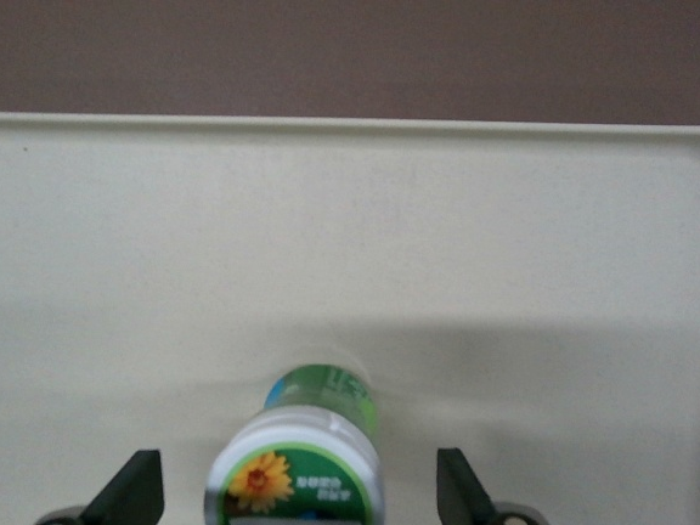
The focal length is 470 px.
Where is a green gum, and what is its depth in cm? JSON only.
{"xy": [295, 494], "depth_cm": 13.6}
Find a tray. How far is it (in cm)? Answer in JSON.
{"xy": [60, 243], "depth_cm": 22.1}
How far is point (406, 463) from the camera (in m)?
0.22
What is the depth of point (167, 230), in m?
0.22
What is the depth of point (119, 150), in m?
0.22
